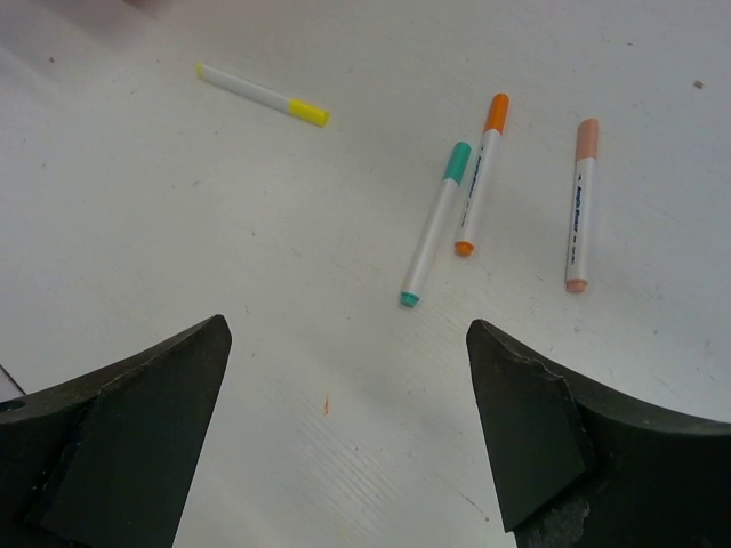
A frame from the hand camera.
Input: Is the spot at pixel (x=233, y=291) less than 700 mm out from the lens?
Output: yes
Input: What distance separates the spot at pixel (x=233, y=291) from the spot at pixel (x=340, y=54)?
Output: 208 mm
Input: Of the spot at pixel (x=340, y=54) and the spot at pixel (x=551, y=351), which is a longer way from the camera?
Output: the spot at pixel (x=340, y=54)
Input: I'd like the distance from the camera to the spot at pixel (x=133, y=247).
Output: 348 mm
